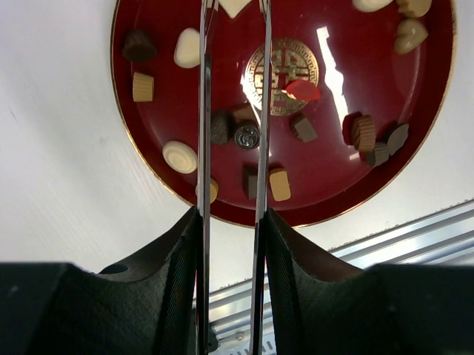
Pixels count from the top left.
**Along the approach axis only, how far from the fingertips to the dark chocolate?**
Approx. 12.9 centimetres.

**Measure how far the red plate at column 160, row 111 is from the gripper's fingertips.**
Approx. 17.1 centimetres.

